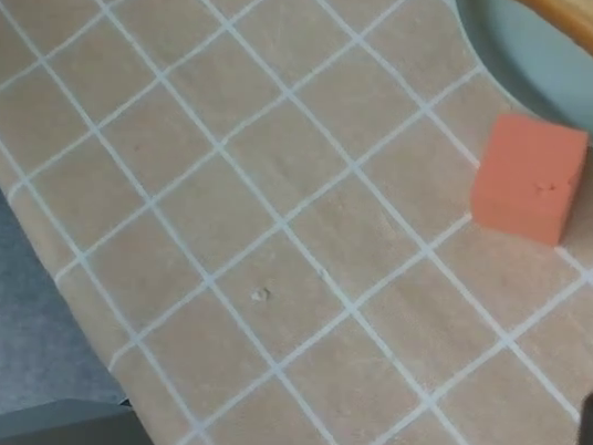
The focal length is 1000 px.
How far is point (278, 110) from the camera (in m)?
0.444
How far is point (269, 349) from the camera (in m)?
0.410
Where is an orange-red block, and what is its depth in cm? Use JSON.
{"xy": [533, 158], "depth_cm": 37.6}
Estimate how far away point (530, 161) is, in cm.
37.6
